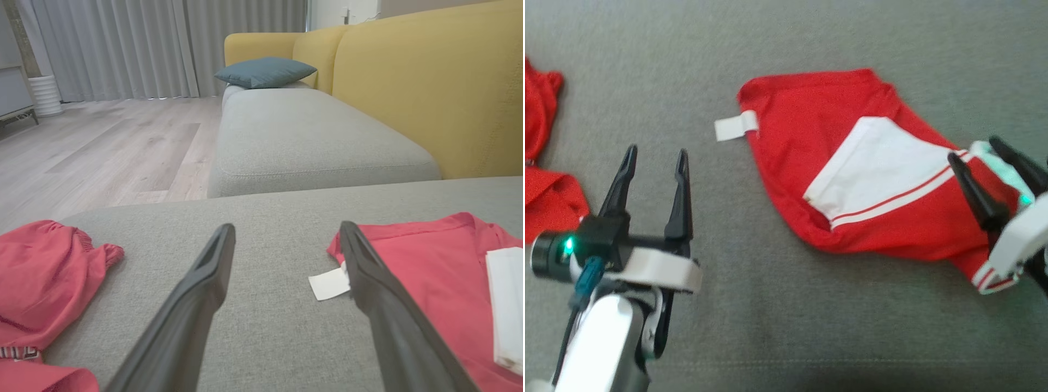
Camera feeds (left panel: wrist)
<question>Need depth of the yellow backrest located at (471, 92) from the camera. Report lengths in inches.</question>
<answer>21.9 inches.</answer>
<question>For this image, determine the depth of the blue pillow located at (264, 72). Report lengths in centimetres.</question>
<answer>156.8 centimetres.</answer>
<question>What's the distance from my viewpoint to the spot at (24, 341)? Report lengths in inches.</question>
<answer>7.4 inches.</answer>
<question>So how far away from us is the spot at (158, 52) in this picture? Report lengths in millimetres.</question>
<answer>3327 millimetres.</answer>
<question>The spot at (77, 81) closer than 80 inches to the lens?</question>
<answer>Nope.</answer>
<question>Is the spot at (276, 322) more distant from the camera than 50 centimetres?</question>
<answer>Nope.</answer>
